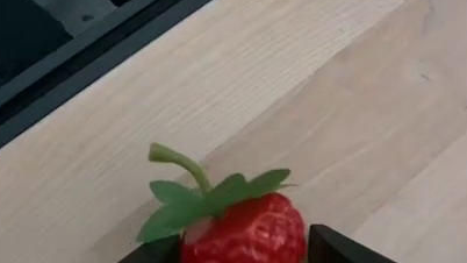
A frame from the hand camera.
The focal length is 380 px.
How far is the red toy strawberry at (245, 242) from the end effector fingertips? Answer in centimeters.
2.1 cm

